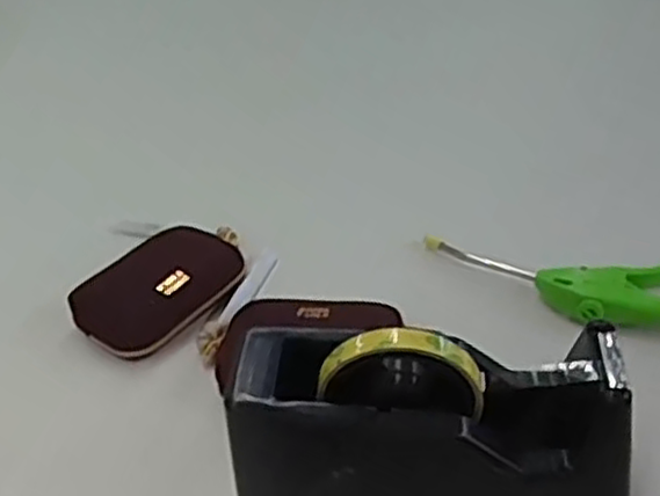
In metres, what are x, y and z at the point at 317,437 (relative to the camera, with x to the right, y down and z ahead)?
(-0.006, 0.091, 0.406)

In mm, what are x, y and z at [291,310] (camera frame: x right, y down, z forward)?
(-25, 40, 541)

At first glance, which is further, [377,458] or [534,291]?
[534,291]

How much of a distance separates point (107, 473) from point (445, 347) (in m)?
0.219

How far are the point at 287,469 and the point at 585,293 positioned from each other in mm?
229

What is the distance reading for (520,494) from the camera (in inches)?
16.16

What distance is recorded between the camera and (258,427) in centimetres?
40.8

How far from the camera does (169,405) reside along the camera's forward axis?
0.521 metres

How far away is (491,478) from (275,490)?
0.109 meters

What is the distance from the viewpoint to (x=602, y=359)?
0.401 meters

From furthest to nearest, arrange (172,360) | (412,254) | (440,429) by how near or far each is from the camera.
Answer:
(412,254)
(172,360)
(440,429)

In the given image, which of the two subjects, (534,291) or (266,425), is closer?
(266,425)

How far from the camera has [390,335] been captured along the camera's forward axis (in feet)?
1.310

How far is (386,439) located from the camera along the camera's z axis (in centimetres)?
39.8

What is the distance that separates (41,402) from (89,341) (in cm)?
5.2

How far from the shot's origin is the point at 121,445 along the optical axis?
503mm

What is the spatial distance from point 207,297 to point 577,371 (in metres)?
0.268

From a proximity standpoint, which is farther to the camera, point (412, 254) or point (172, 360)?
point (412, 254)

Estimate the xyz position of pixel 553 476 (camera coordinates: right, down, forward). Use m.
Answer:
(0.109, 0.112, 0.406)

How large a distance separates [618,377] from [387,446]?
0.115 meters

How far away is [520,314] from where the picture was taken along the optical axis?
0.569 meters

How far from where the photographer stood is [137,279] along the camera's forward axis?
0.565 m

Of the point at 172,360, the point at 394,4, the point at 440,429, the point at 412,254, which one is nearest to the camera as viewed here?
the point at 440,429
